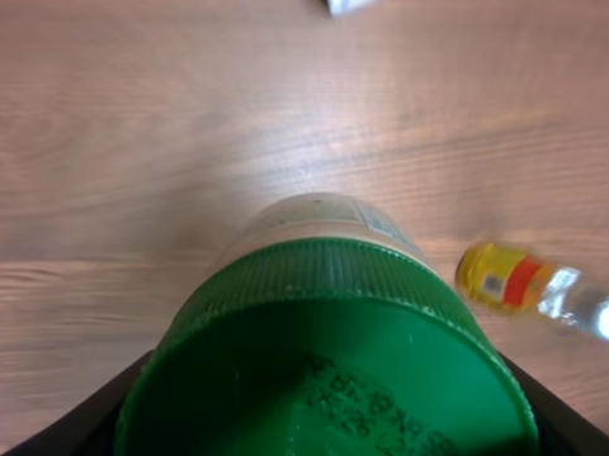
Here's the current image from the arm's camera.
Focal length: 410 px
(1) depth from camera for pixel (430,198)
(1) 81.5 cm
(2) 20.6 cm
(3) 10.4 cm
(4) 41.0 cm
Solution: (4)
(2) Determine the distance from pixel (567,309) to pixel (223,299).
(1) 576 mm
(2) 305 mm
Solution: (2)
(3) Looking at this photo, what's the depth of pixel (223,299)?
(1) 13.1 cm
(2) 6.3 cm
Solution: (2)
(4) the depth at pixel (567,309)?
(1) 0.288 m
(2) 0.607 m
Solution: (1)
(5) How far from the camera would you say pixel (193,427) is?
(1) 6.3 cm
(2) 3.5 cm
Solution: (1)
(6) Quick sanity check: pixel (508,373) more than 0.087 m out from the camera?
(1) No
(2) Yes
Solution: (1)
